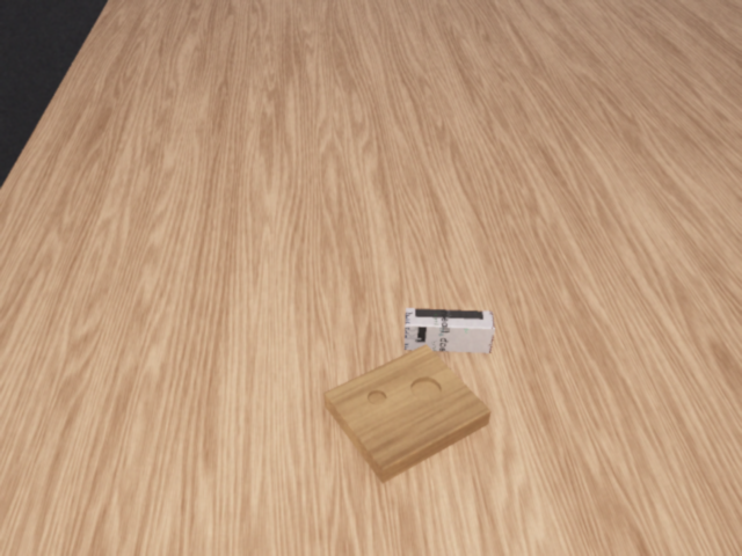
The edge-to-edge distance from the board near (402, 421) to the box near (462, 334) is 0.5cm.
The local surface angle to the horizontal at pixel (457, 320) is 1 deg.
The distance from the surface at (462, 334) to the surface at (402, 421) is 7.7cm.
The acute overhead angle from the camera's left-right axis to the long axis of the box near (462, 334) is 3 deg.
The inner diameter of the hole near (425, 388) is 1.8cm.
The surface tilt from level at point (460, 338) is 90 deg.
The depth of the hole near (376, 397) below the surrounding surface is 0.3cm.
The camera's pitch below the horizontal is 40 deg.
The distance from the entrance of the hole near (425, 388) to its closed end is 0.4cm.
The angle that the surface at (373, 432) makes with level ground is 0 deg.
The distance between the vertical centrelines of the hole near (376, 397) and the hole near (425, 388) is 3.0cm.
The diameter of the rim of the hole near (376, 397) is 1.1cm.
